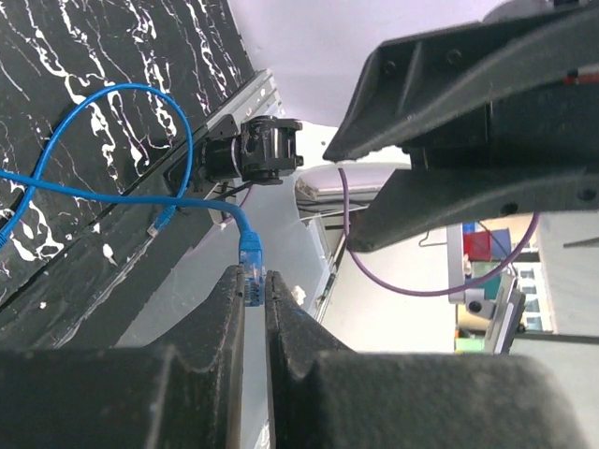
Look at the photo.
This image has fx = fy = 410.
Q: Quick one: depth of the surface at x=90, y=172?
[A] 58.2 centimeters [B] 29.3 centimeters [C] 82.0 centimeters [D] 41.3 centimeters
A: [D]
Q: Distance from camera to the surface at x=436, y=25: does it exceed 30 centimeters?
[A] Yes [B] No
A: [A]
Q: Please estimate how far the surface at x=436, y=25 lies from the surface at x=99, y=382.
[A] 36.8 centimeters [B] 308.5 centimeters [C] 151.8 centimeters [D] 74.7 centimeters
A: [D]
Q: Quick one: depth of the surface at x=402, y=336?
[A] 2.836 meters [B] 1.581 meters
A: [A]
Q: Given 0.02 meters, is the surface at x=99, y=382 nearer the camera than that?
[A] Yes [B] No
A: [B]
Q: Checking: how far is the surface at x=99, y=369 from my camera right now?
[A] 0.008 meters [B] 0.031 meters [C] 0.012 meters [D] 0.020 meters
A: [B]
